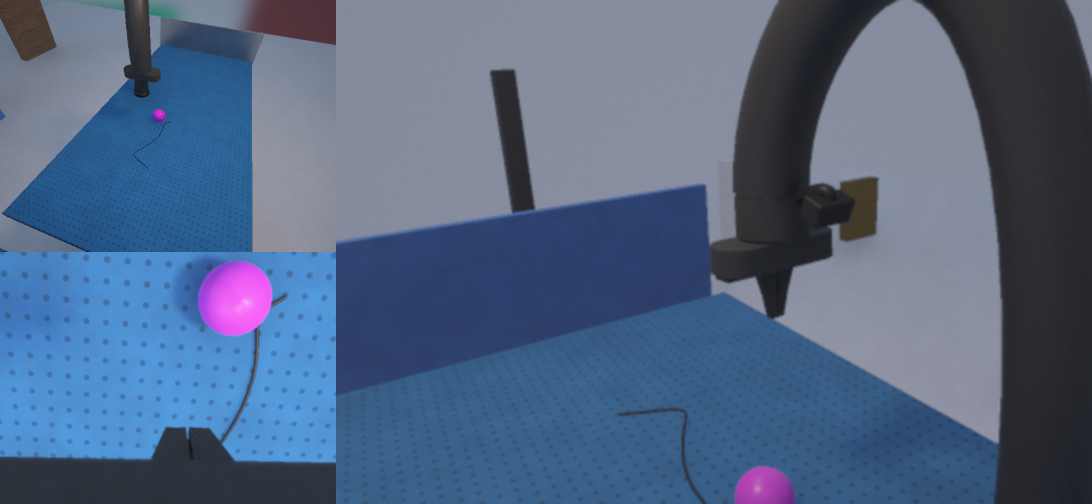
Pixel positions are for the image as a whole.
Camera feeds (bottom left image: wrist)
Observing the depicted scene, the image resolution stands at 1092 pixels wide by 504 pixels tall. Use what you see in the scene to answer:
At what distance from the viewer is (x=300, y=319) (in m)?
0.307

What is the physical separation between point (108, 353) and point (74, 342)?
3.4cm

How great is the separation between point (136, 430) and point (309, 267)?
229 millimetres

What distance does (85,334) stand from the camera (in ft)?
0.988

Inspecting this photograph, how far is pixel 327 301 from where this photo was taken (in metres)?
0.304

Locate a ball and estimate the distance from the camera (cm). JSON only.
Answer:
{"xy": [235, 297], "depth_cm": 24.0}

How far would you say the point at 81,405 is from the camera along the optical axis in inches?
12.62

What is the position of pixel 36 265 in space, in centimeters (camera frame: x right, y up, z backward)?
(-11.9, 10.2, -28.2)

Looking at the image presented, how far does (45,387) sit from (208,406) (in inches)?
6.69

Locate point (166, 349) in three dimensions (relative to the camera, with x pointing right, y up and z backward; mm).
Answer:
(-2, 28, -309)

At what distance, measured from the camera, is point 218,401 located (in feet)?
1.071

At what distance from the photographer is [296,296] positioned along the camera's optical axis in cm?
30.1

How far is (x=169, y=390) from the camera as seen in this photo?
320mm

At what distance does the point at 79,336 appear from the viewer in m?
0.301

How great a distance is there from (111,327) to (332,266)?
21.0 centimetres
